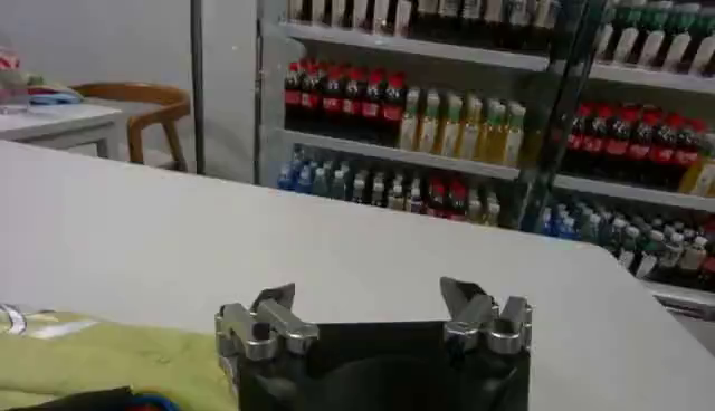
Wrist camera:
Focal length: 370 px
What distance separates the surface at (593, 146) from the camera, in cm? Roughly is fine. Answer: ~122 cm
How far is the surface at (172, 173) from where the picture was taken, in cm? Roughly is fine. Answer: ~66 cm
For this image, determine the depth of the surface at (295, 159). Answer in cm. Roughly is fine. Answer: ~158 cm
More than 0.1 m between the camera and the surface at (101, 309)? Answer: yes
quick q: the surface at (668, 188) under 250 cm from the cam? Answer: yes
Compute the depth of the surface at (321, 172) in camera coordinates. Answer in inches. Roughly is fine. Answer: ~55 in
